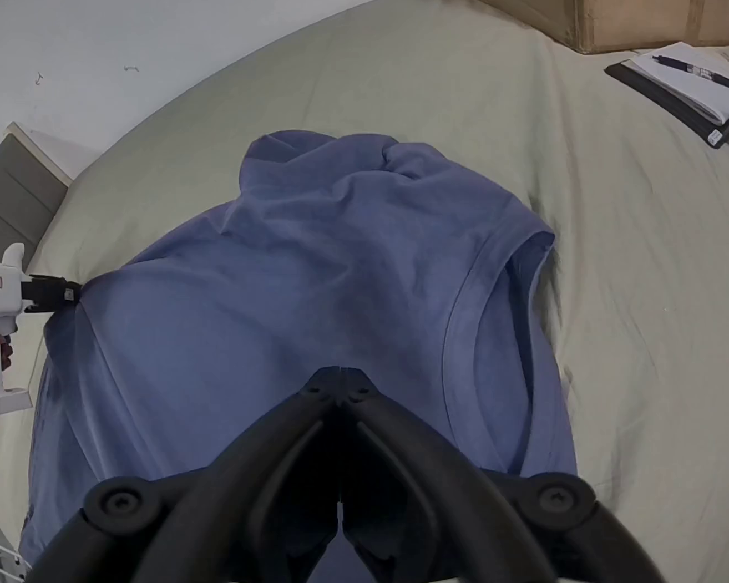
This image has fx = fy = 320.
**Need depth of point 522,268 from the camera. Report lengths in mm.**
Around 176mm.

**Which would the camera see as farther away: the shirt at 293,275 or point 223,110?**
Point 223,110, I'd say.

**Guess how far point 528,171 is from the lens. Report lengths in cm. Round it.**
About 22cm from the camera.

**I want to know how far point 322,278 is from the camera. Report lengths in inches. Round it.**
Maybe 8in.

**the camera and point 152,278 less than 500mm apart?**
Yes

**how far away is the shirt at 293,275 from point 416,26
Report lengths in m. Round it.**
Somewhere around 0.49m.

